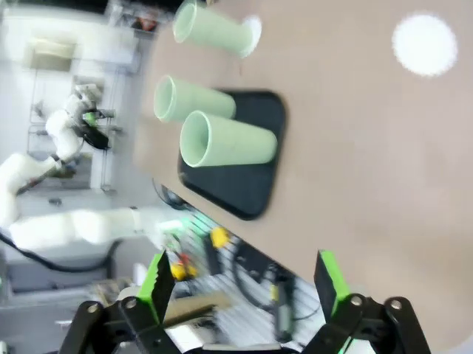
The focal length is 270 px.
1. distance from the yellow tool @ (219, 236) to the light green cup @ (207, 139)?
Estimated: 43 centimetres.
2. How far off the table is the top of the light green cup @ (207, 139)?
Its top is 16 centimetres up.
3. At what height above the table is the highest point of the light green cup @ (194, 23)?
Its top is 16 centimetres up.
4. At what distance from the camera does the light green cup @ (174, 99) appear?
That's 47 centimetres.
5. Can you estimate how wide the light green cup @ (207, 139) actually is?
It's about 7 centimetres across.
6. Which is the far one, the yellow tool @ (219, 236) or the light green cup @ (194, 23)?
That would be the yellow tool.
